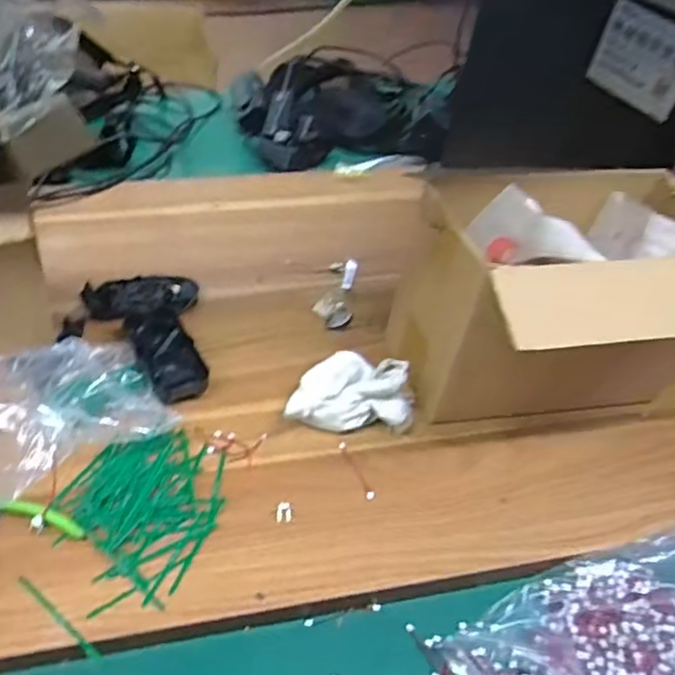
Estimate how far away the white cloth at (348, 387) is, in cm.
57.2
